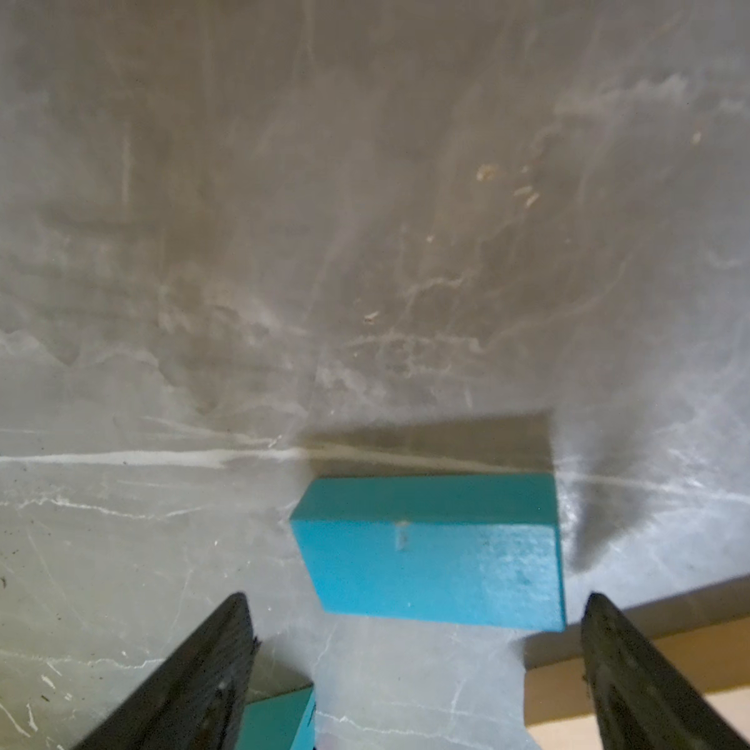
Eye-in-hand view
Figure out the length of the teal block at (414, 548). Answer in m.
about 0.060 metres
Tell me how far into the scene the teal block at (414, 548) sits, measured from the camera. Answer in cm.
about 9.3 centimetres
